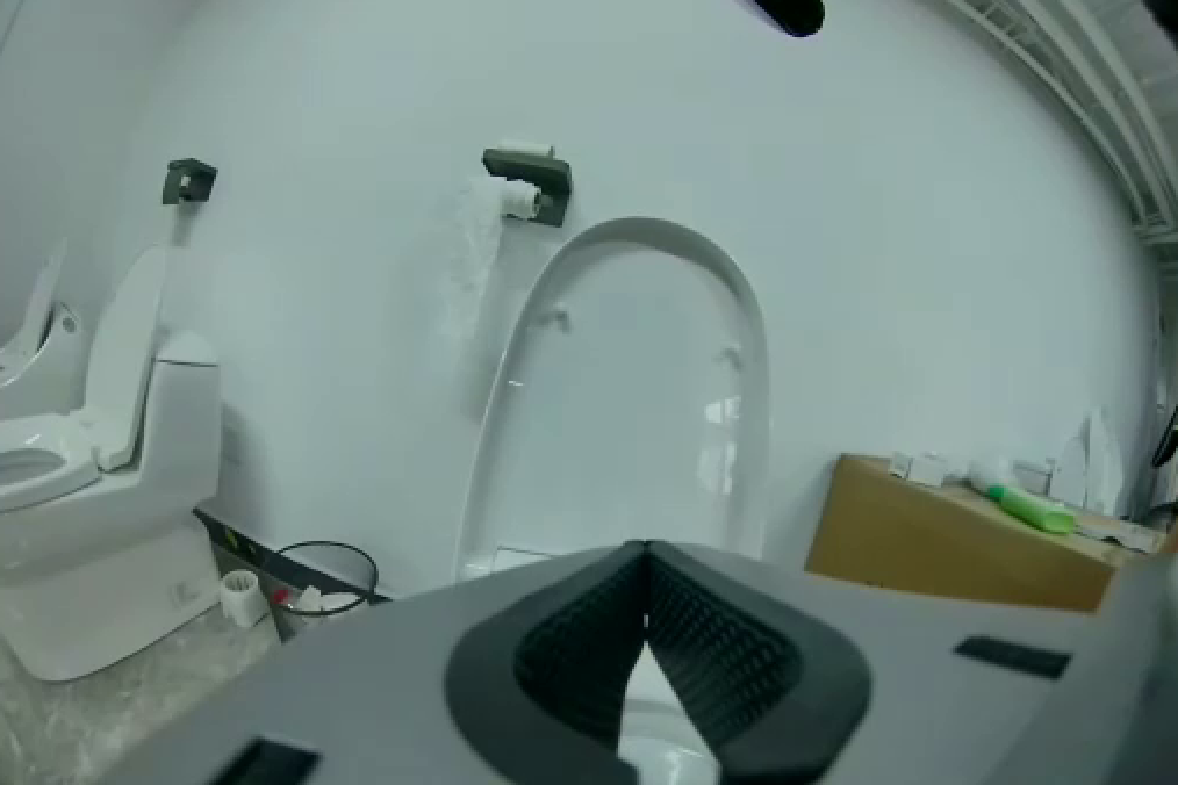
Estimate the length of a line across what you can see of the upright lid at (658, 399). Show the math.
True size ≈ 37.8 cm
Edges: (489, 399), (767, 399)
Size in the image = 767 - 489 = 278 px
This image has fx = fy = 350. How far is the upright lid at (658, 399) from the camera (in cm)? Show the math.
Depth = focal length * true size / size in the image = 350 * 37.8 / 278 = 47.6 cm
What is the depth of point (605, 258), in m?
0.488
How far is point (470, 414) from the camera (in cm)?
65.8
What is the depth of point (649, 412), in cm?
47.8
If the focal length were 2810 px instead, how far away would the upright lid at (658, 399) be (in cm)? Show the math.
Depth = focal length * true size / size in the image = 2810 * 37.8 / 278 = 382.1 cm
